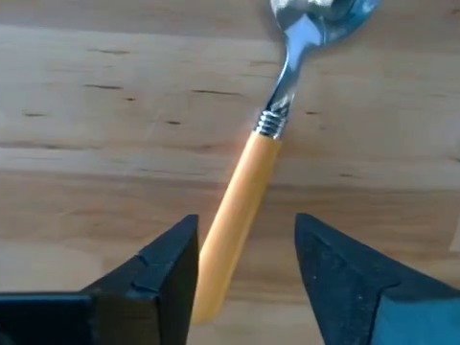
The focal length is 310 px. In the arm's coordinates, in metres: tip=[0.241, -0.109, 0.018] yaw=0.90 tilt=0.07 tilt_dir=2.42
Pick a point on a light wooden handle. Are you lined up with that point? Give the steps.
Light wooden handle: pixel (222, 245)
Spot straight below the gripper: (246, 201)
Offset right in the picture ≈ -0.011 m
Offset up in the picture ≈ -0.019 m
Picture right, in the arm's axes = (cos(yaw), sin(yaw)) = (cos(0.90), sin(0.90)) = (0.622, 0.783)
Picture up, in the arm's axes = (-sin(yaw), cos(yaw)) = (-0.783, 0.622)
Move = offset right * picture right + offset up * picture up = -0.011 * (0.622, 0.783) + (-0.019) * (-0.783, 0.622) = (0.008, -0.020) m
Goal = tip + move = (0.241, -0.109) + (0.008, -0.020) = (0.249, -0.129) m
Length of the move = sqrt(0.008^2 + (-0.020)^2) = 0.022 m
Lined up (within 0.02 m)? 0.022 >= 0.02, so no
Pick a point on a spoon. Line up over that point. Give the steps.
Spoon: pixel (316, 22)
Spot straight below the gripper: (246, 201)
Offset right in the picture ≈ 0.025 m
Offset up in the picture ≈ 0.070 m
Picture right, in the arm's axes = (cos(yaw), sin(yaw)) = (cos(0.90), sin(0.90)) = (0.622, 0.783)
Picture up, in the arm's axes = (-sin(yaw), cos(yaw)) = (-0.783, 0.622)
Move = offset right * picture right + offset up * picture up = 0.025 * (0.622, 0.783) + 0.070 * (-0.783, 0.622) = (-0.039, 0.063) m
Goal = tip + move = (0.241, -0.109) + (-0.039, 0.063) = (0.202, -0.046) m
Length of the move = sqrt((-0.039)^2 + 0.063^2) = 0.074 m
Lined up before moving (within 0.02 m)? 0.074 >= 0.02, so no
